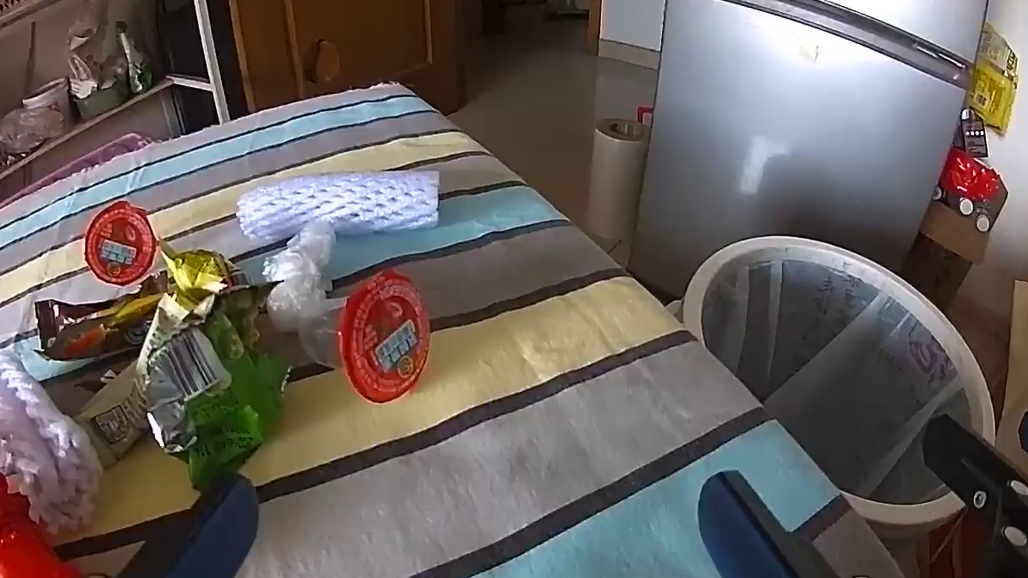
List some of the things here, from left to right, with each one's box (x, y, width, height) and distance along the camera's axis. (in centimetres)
1. brown snack wrapper: [35, 271, 135, 89], 19.3 cm
2. red round lid: [84, 201, 73, 85], 25.2 cm
3. green snack wrapper: [138, 247, 150, 243], 14.8 cm
4. crumpled clear plastic bag: [263, 221, 73, 111], 21.4 cm
5. red round lid: [338, 269, 92, 133], 18.8 cm
6. white trash can: [682, 237, 313, 301], 35.2 cm

